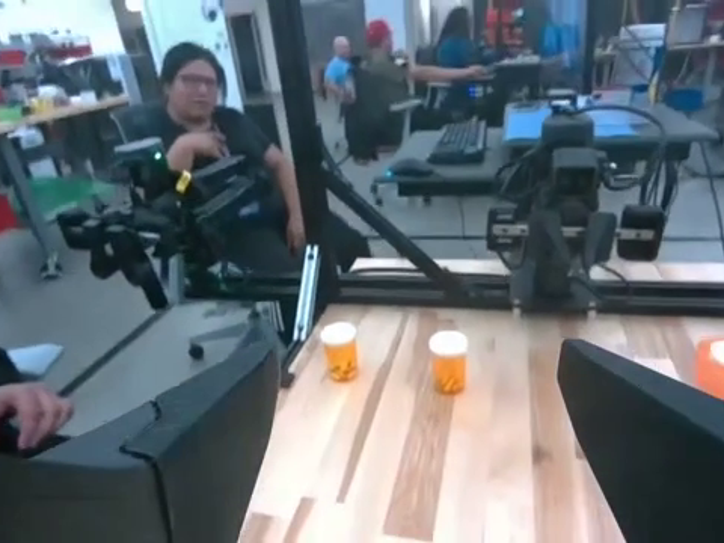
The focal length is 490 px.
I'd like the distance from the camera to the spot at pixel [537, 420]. ~54.5 cm
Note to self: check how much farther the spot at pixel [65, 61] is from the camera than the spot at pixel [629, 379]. ~401.8 cm
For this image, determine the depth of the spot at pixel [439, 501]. ~46.4 cm
